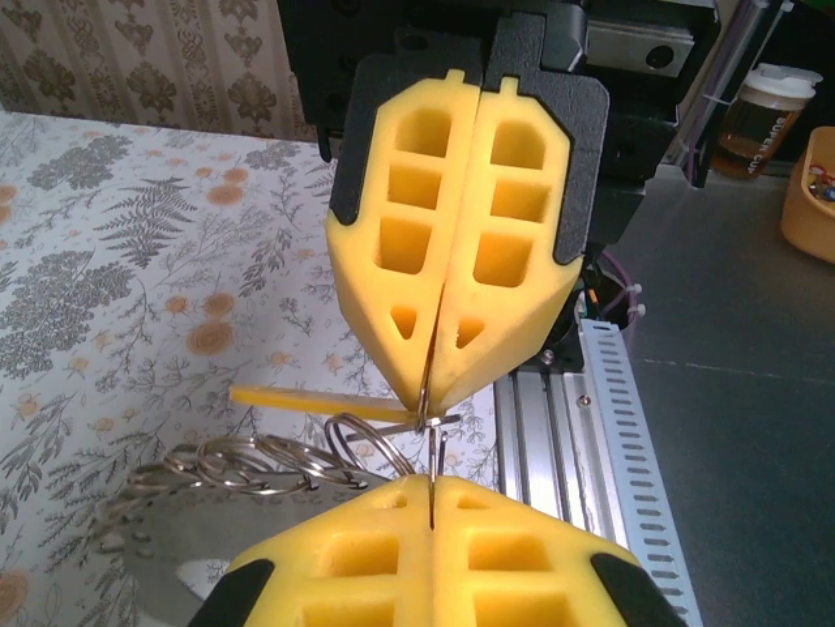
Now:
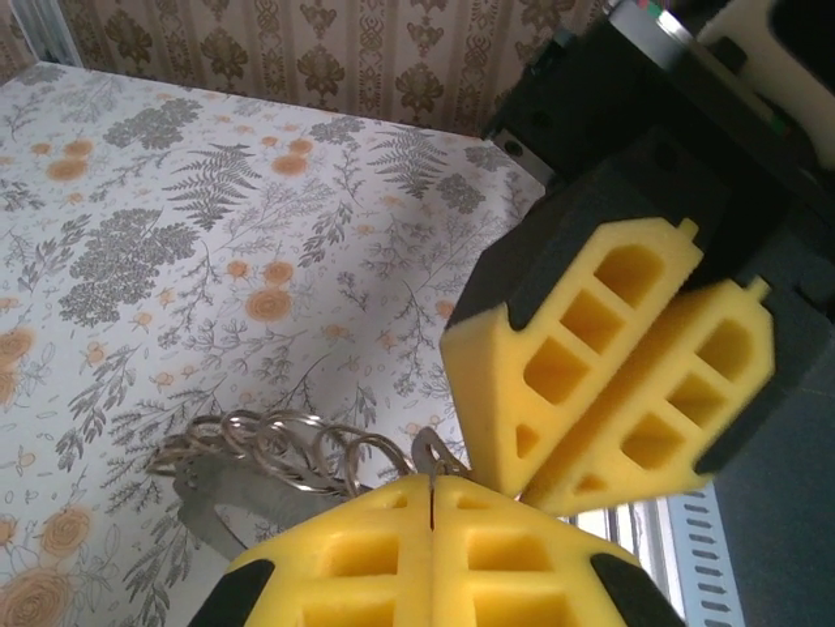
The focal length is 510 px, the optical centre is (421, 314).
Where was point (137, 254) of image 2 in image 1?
[69, 298]
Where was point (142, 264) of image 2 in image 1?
[75, 308]
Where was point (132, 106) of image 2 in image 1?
[57, 146]
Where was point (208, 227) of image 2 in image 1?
[143, 265]
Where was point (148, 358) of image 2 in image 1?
[85, 405]
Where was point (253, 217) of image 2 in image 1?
[190, 250]
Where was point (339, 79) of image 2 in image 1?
[272, 105]
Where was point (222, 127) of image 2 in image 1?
[154, 161]
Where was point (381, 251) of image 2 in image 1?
[323, 274]
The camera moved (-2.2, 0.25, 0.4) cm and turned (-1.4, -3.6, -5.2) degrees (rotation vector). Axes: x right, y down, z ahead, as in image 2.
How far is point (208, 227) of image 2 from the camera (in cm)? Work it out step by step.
Match in image 1: (143, 265)
Lens distortion: small
With the camera's turn undone = (143, 265) rotated by (1.4, 3.6, 5.2) degrees = (188, 231)
Parallax in x = 188 − 208 = -20 px
Pixels from centre = 188 − 421 = -233 px
Depth = (focal length × move right − pixels from centre × move ahead) / parallax = (510 × (-2.2) − (-233) × 0.4) / (-20) = (-1122 − (-93.2)) / (-20) = -1028.8 / (-20) = 51.4 cm
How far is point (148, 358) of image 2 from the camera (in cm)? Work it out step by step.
Match in image 1: (85, 405)
Lens distortion: small
With the camera's turn undone = (85, 405) rotated by (1.4, 3.6, 5.2) degrees = (124, 361)
Parallax in x = 124 − 148 = -24 px
Pixels from centre = 124 − 421 = -297 px
Depth = (focal length × move right − pixels from centre × move ahead) / parallax = (510 × (-2.2) − (-297) × 0.4) / (-24) = (-1122 − (-118.8)) / (-24) = -1003.2 / (-24) = 41.8 cm
